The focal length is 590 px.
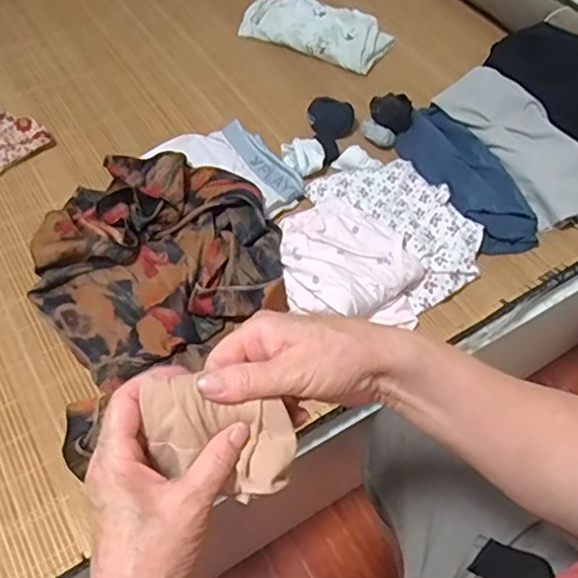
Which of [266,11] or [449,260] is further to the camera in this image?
[266,11]

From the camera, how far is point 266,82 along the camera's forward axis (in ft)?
3.663

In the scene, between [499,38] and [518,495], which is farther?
[499,38]

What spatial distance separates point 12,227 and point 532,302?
2.563 feet

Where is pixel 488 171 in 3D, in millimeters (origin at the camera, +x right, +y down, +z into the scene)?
(317, -186, 930)

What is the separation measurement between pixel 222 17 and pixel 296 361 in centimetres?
107.1

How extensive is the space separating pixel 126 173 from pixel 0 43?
1.571 ft

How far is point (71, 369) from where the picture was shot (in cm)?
75.8

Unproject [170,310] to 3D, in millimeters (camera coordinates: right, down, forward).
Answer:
(-152, 28, 765)

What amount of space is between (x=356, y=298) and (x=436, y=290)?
0.447 feet

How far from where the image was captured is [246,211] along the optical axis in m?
0.834

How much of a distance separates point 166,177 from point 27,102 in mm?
355

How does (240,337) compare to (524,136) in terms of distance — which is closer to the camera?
(240,337)

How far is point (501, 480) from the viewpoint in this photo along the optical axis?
1.255 ft

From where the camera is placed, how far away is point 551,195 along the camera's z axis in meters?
0.902

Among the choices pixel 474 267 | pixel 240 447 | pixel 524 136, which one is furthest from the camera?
pixel 524 136

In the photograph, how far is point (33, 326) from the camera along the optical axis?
0.795m

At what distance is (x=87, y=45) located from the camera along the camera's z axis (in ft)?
3.824

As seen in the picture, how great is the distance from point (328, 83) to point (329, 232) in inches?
17.13

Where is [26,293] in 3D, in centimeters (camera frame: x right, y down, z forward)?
(-36.3, 0.6, 82.7)

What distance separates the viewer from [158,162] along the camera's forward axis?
92.8 centimetres

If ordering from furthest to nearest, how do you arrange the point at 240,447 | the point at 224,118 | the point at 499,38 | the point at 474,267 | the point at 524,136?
the point at 499,38 → the point at 224,118 → the point at 524,136 → the point at 474,267 → the point at 240,447

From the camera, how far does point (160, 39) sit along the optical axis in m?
1.180
